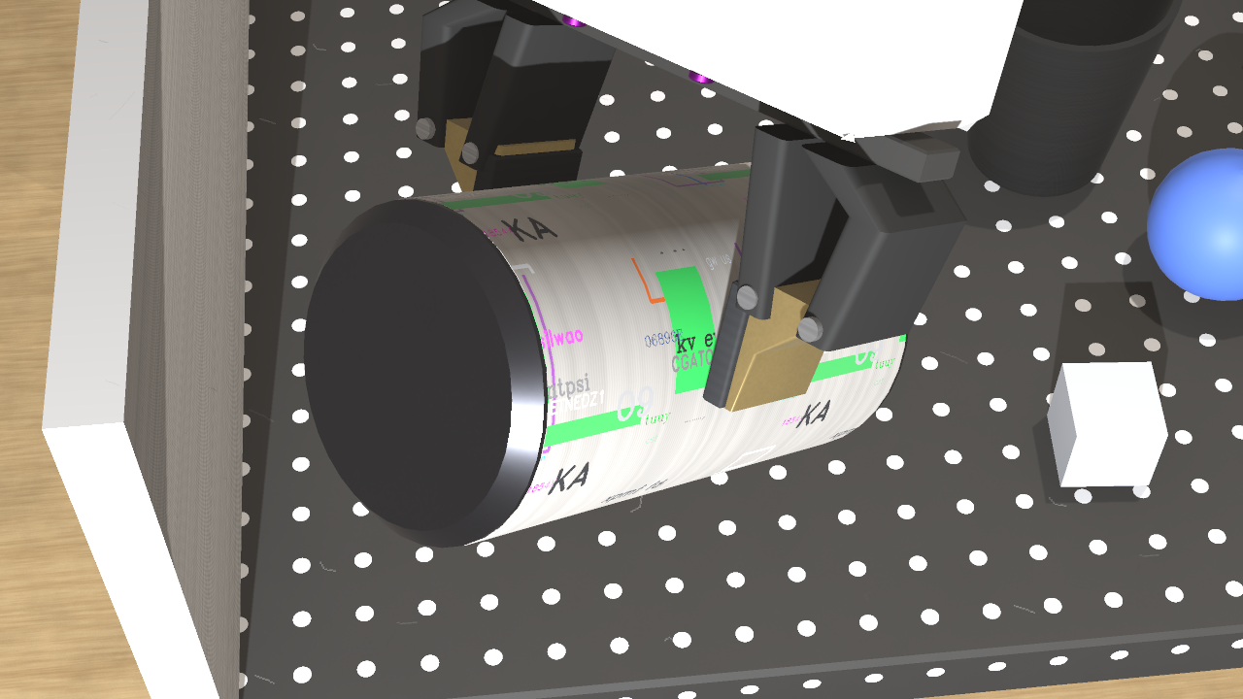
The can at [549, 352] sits 0.348 m from the camera.
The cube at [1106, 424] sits 0.674 m from the camera.
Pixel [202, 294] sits 0.639 m from the camera.
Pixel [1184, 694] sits 1.453 m from the camera.
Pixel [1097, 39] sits 0.776 m from the camera.
